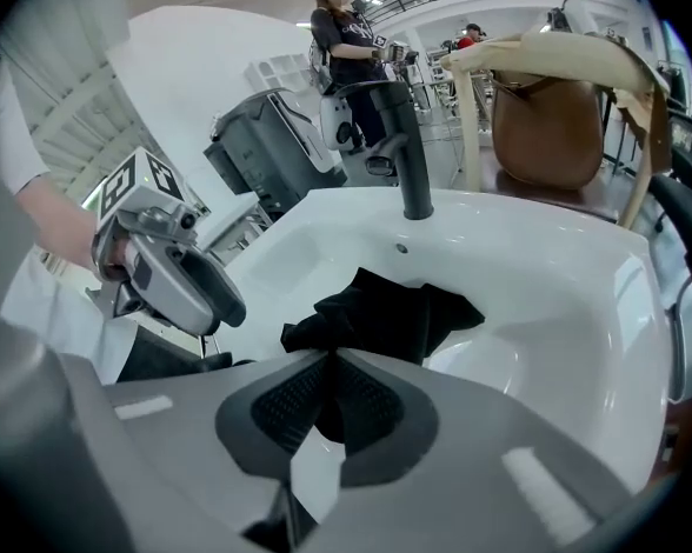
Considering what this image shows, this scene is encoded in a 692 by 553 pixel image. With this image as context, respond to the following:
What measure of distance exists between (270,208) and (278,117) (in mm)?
793

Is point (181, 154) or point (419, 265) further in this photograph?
point (181, 154)

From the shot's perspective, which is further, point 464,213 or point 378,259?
point 378,259

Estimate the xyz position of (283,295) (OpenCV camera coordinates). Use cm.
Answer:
(-15.1, 4.8, 41.3)

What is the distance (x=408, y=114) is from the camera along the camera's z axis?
0.162 metres

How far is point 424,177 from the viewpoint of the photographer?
0.702 feet

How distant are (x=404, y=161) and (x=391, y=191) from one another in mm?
127

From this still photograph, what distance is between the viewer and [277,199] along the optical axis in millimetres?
1392

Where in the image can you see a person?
[344,39]

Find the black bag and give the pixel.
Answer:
(391, 310)

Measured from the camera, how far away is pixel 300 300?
40.2cm

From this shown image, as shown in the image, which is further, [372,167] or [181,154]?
[181,154]

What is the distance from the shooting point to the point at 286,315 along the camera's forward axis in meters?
0.386

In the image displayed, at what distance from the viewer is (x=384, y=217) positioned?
0.290 metres

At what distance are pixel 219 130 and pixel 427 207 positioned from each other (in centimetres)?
164.5

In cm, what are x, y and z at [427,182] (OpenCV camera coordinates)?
(11.7, -13.0, 22.3)

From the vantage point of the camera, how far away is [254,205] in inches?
36.24

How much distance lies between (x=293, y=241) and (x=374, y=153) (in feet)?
0.978

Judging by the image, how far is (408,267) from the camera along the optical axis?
0.279m
